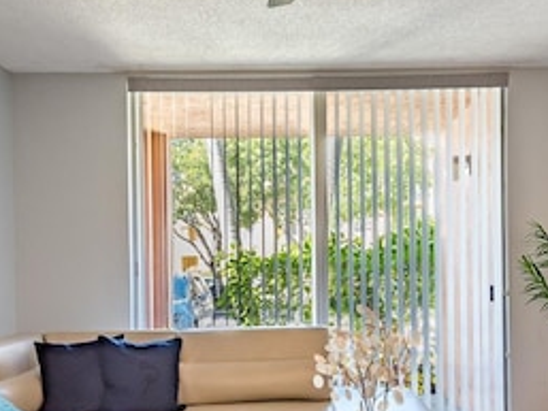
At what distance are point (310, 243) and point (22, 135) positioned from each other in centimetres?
202

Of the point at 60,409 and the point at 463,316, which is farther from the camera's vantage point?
the point at 463,316

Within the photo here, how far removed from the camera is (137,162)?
4.02 m

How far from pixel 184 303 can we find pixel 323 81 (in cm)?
174

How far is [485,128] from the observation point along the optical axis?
3.94 metres

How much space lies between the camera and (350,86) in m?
3.90

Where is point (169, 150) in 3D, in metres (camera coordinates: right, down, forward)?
(-0.70, -0.36, 4.12)

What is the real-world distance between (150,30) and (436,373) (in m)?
2.71

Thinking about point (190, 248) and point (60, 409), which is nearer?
point (60, 409)

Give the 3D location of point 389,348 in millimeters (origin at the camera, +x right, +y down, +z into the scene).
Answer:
(399, 495, 1952)

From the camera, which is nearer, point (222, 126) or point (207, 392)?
point (207, 392)

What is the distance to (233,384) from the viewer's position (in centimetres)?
316

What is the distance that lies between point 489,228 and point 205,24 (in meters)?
2.20

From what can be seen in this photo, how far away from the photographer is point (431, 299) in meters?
3.80

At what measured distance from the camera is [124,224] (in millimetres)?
3919

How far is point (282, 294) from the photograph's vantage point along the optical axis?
385cm

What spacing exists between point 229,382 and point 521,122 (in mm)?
2534

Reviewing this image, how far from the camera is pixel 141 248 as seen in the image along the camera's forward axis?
13.1ft

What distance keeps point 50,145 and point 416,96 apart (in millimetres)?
2441

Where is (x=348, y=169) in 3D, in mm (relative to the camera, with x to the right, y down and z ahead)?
(504, -221, 3907)

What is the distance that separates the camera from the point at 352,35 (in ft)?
10.9
